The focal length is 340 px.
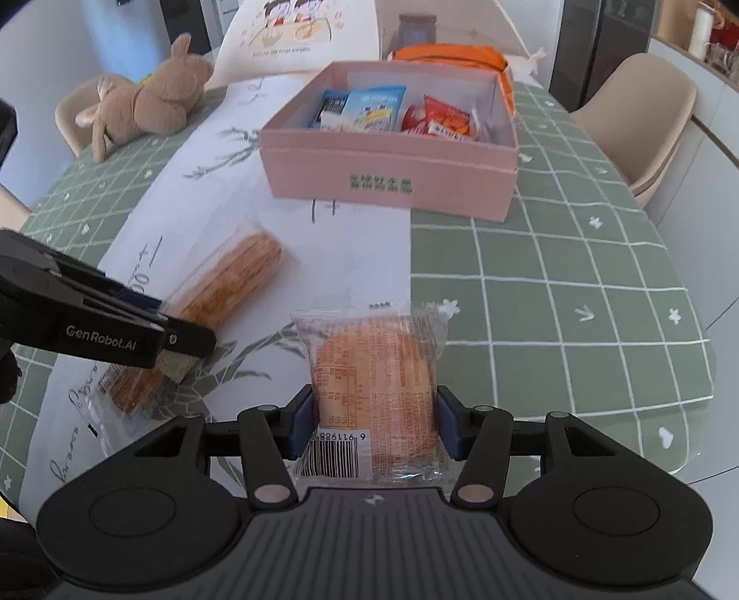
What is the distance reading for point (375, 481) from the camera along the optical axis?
0.11m

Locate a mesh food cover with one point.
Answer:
(314, 33)

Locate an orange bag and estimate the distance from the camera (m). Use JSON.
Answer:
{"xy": [453, 55], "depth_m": 0.318}

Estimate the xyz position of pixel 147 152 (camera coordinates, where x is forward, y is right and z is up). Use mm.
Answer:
(380, -325, 228)

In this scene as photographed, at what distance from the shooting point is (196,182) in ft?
1.03

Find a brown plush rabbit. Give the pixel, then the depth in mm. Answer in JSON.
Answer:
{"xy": [148, 101], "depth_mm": 355}

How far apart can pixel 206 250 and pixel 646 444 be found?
0.35m

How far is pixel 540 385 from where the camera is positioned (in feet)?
0.59

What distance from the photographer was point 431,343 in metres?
0.13

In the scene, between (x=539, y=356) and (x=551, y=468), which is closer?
(x=551, y=468)

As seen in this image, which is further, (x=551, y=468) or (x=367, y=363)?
(x=367, y=363)

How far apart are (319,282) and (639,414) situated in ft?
0.76

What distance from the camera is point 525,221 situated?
0.25 metres

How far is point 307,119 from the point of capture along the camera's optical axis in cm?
29.6

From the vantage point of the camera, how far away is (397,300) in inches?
8.55

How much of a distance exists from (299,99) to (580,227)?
0.908 feet

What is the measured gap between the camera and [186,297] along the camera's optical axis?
189 mm

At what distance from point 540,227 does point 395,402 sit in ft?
0.68

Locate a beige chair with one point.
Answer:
(647, 115)

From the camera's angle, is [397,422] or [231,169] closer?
[397,422]

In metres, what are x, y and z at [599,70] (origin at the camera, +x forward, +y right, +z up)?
(1.004, 1.012, 1.075)
